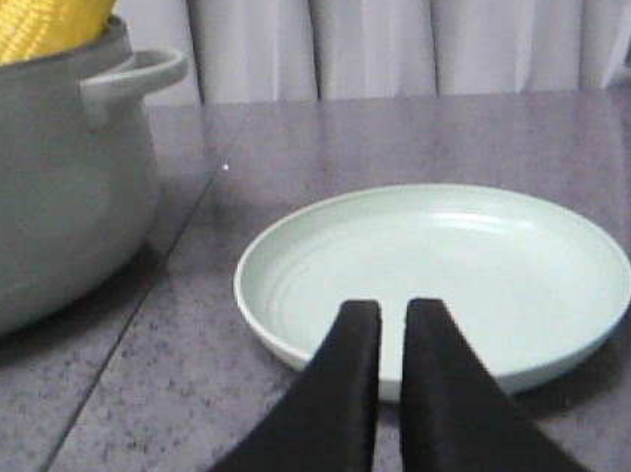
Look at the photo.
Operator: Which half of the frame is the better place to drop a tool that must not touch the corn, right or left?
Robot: right
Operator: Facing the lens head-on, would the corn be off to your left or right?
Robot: right
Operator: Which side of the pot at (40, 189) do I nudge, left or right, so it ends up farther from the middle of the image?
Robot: right
